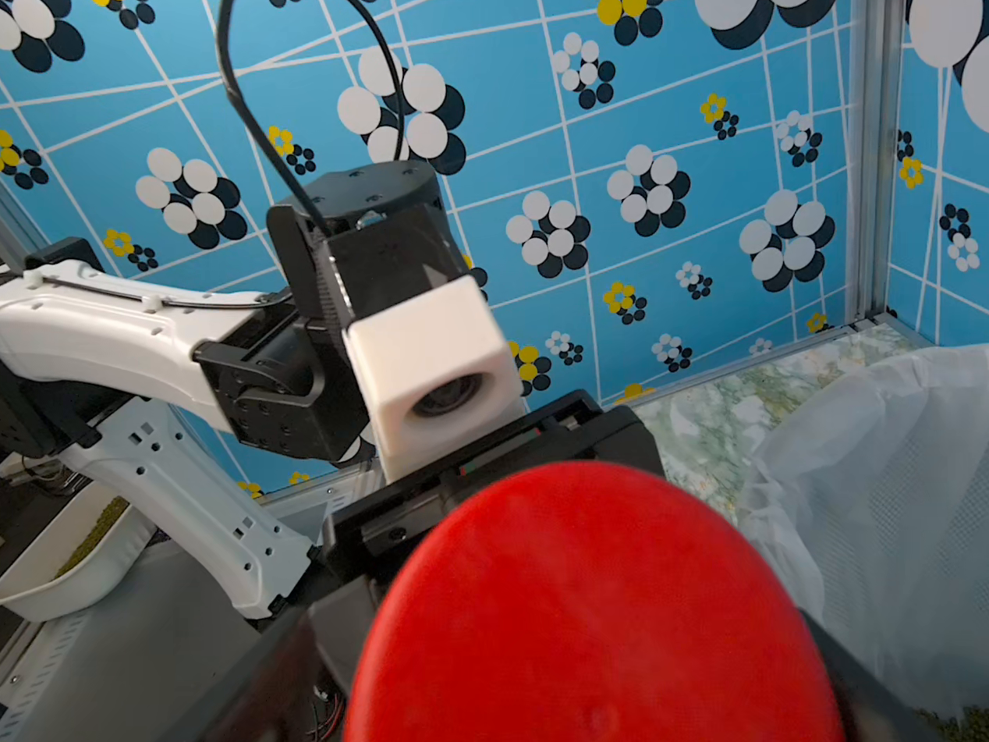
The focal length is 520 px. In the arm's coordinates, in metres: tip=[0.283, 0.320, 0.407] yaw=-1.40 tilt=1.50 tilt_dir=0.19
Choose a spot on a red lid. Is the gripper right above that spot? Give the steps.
Red lid: at (590, 664)
Where the gripper would land: (532, 637)
Offset right in the image ≈ 0.013 m
Offset up in the image ≈ -0.019 m
Image right, in the arm's axes = (cos(yaw), sin(yaw)) = (cos(-1.40), sin(-1.40)) = (0.170, -0.985)
Image up, in the arm's axes = (-sin(yaw), cos(yaw)) = (0.985, 0.170)
Move = offset right · image right + offset up · image up = 0.013 · (0.170, -0.985) + (-0.019) · (0.985, 0.170) = (-0.017, -0.016) m
New position = tip + move = (0.283, 0.320) + (-0.017, -0.016) = (0.266, 0.304) m
Distance to move = √((-0.017)² + (-0.016)²) = 0.023 m
Lined up (within 0.02 m)? 0.023 ≥ 0.02, so no
